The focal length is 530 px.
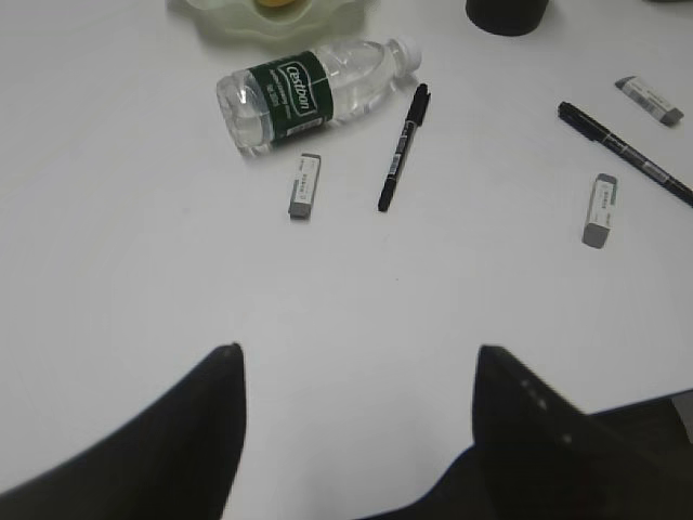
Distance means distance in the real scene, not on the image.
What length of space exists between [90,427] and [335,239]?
0.655 ft

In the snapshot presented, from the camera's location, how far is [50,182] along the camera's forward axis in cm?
41.7

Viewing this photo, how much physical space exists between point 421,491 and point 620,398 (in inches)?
5.71

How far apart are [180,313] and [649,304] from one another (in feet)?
1.082

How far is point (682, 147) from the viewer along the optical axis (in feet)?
1.516

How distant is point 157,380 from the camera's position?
1.119 ft

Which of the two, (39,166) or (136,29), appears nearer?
(39,166)

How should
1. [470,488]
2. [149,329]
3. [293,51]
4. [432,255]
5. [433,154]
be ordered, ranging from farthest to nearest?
[293,51]
[433,154]
[432,255]
[149,329]
[470,488]

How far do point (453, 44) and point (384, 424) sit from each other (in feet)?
1.201

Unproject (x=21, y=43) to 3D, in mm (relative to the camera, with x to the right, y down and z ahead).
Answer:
(-302, -182, 498)

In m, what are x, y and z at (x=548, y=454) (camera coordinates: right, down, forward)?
(0.030, 0.032, 0.080)

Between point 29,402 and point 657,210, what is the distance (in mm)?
469

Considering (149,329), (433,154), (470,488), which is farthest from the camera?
(433,154)

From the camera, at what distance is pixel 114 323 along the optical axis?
14.15 inches

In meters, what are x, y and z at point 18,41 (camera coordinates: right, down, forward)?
(-0.305, -0.185, 0.499)

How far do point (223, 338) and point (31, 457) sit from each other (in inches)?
4.98

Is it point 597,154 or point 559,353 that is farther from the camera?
point 597,154

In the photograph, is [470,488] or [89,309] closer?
[470,488]

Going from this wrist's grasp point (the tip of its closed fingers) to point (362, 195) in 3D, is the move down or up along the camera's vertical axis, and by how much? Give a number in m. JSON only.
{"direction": "up", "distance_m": 0.067}

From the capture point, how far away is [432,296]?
1.245 feet

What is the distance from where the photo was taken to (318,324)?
365 millimetres

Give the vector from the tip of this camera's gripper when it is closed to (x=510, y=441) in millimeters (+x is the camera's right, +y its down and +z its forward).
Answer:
(27, 4, -24)

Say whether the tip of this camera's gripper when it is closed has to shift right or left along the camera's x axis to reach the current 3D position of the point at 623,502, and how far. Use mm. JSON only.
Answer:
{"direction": "right", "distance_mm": 31}

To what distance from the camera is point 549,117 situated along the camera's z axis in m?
0.475

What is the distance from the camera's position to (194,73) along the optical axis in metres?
0.486

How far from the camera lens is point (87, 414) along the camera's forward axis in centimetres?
32.9

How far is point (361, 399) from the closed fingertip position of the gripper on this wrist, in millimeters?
230
